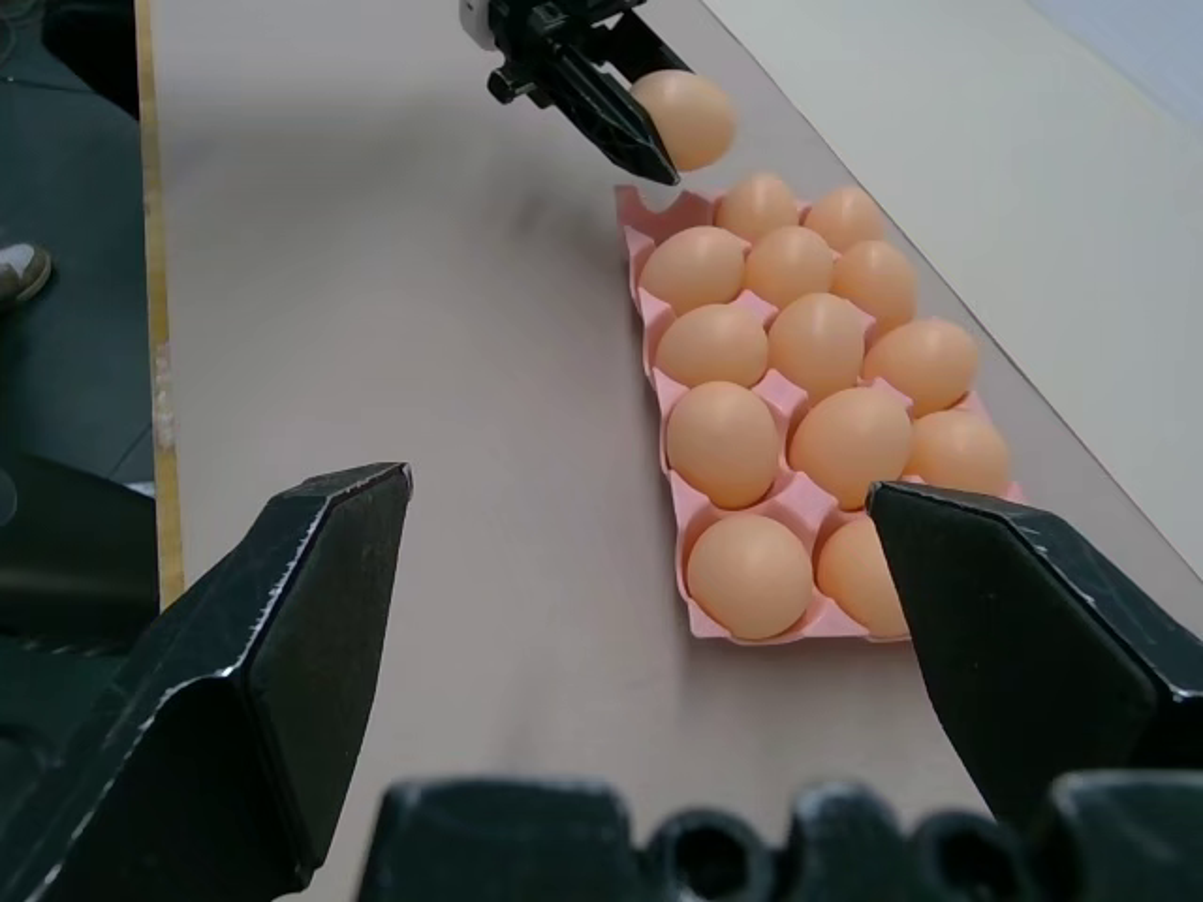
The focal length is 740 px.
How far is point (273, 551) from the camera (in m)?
0.07
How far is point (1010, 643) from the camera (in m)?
0.07
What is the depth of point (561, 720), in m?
0.22
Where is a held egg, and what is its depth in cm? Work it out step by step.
Position in the image: (685, 119)
Opposite edges: (659, 71), (718, 159)
Span in pixels = √((718 − 659)² + (159 − 71)²) = 106 px
True span ≈ 4.6 cm
Distance = focal length × true span ÷ span in pixels = 740 × 4.6 ÷ 106 = 32.1 cm
